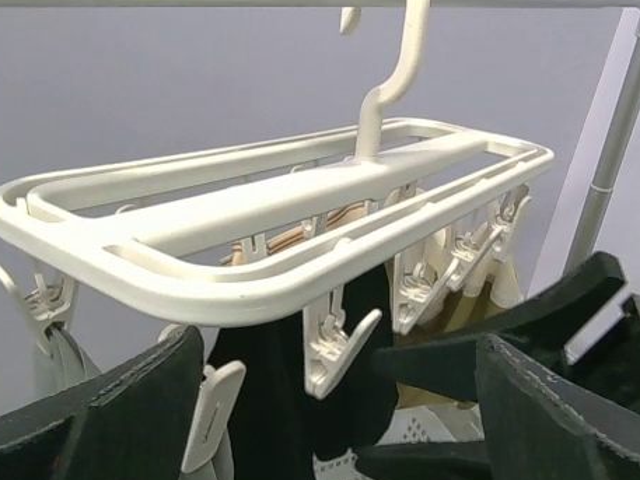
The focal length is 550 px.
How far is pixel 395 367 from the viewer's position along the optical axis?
26.6cm

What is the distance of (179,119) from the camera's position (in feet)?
1.762

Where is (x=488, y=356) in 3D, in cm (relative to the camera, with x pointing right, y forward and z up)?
(4.1, 13.0, -2.8)

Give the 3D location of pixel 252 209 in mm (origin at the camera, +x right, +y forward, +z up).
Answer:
(-26, 221, 12)

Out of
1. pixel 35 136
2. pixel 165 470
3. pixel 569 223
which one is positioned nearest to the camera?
pixel 165 470

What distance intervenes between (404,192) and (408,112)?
1.264 feet

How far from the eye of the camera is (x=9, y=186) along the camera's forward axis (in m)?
0.213

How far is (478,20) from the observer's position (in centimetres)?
65.8

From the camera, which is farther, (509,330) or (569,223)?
(569,223)

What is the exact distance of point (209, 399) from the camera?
166 mm

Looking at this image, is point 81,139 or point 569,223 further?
point 569,223

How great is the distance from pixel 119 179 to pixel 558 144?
764 millimetres

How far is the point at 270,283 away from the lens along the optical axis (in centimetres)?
15.8

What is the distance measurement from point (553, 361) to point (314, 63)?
427 mm

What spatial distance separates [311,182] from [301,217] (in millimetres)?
23

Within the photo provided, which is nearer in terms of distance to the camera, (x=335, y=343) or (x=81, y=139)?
(x=335, y=343)

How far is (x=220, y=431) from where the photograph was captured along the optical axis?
0.615ft

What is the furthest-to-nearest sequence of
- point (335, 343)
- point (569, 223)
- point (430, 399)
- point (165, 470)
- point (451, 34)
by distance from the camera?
1. point (569, 223)
2. point (451, 34)
3. point (430, 399)
4. point (335, 343)
5. point (165, 470)

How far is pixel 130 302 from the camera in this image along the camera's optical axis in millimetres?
156

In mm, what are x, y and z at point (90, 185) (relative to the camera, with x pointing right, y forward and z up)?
(-94, 234, 22)

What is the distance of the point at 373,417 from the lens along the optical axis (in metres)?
0.484

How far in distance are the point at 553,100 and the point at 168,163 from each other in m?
0.687

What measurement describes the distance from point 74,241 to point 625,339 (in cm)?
20.3
